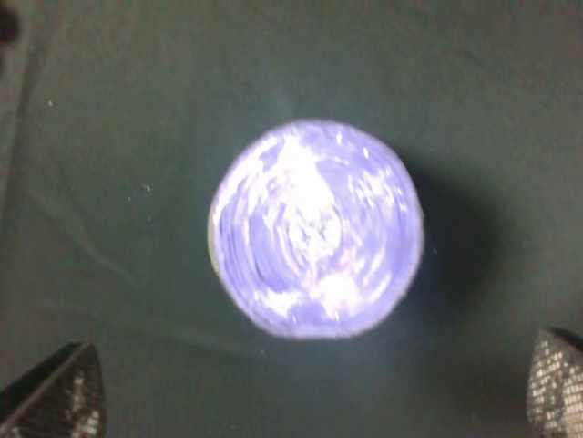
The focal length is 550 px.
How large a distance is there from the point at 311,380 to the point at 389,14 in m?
0.19

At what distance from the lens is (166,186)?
279 millimetres

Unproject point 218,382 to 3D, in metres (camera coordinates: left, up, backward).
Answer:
(0.040, -0.086, -0.296)

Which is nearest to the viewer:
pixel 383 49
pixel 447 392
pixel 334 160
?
pixel 334 160

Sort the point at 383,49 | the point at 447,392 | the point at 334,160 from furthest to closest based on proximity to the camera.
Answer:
1. the point at 447,392
2. the point at 383,49
3. the point at 334,160

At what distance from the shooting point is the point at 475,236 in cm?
27.6

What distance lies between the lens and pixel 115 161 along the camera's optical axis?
0.28 meters

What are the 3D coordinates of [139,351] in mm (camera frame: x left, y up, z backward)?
(81, -70, -295)

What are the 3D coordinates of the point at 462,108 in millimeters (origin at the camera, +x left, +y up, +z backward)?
(-80, 53, -265)

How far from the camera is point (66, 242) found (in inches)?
11.29

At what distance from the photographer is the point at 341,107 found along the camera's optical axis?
0.880 feet

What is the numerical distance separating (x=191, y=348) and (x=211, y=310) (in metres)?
0.02

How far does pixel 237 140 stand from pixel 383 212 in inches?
5.30

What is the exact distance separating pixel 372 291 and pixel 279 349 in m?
0.14

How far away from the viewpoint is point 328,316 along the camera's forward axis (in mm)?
163

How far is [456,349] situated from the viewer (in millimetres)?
286

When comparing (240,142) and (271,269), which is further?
(240,142)

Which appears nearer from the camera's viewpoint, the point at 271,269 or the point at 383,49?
the point at 271,269

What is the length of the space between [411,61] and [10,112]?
196 mm

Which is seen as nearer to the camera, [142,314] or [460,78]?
[460,78]

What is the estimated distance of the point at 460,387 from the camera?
28.9 centimetres

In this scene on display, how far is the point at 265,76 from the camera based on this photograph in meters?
0.27

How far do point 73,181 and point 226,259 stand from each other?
153mm
